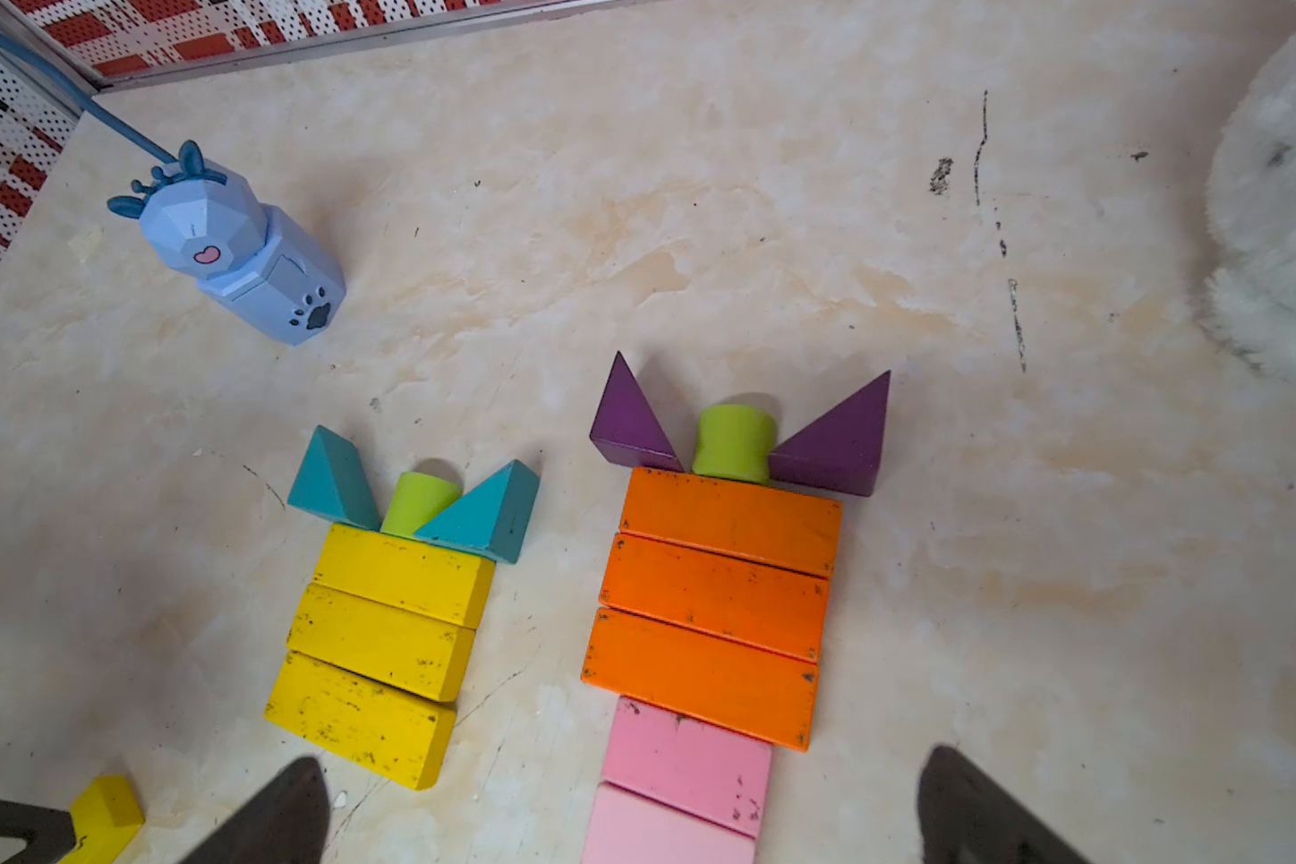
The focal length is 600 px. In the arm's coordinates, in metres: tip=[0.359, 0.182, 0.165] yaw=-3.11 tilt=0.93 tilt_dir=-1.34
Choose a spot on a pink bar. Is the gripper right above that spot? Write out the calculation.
Pink bar: pixel (657, 853)
Going straight down, the gripper lands at: (717, 779)
Error right in the image ≈ -0.024 m
Error up in the image ≈ -0.023 m
Image right, in the arm's axes = (cos(yaw), sin(yaw)) = (cos(-3.11), sin(-3.11)) = (-1.000, -0.032)
Image up, in the arm's axes = (-sin(yaw), cos(yaw)) = (0.032, -1.000)
Move = error right × image right + error up × image up = -0.024 × (-1.000, -0.032) + (-0.023) × (0.032, -1.000) = (0.023, 0.024) m
Goal = tip + move = (0.359, 0.182) + (0.023, 0.024) = (0.382, 0.206) m
Distance to move = √(0.023² + 0.024²) = 0.033 m
Lined up (within 0.02 m)? 0.033 ≥ 0.02, so no
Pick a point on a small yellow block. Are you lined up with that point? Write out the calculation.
Small yellow block: pixel (370, 722)
Going straight down, the gripper lands at: (717, 779)
Error right in the image ≈ -0.149 m
Error up in the image ≈ 0.019 m
Image right, in the arm's axes = (cos(yaw), sin(yaw)) = (cos(-3.11), sin(-3.11)) = (-1.000, -0.032)
Image up, in the arm's axes = (-sin(yaw), cos(yaw)) = (0.032, -1.000)
Move = error right × image right + error up × image up = -0.149 × (-1.000, -0.032) + 0.019 × (0.032, -1.000) = (0.150, -0.014) m
Goal = tip + move = (0.359, 0.182) + (0.150, -0.014) = (0.509, 0.168) m
Distance to move = √(0.150² + (-0.014)²) = 0.151 m
Lined up (within 0.02 m)? 0.151 ≥ 0.02, so no
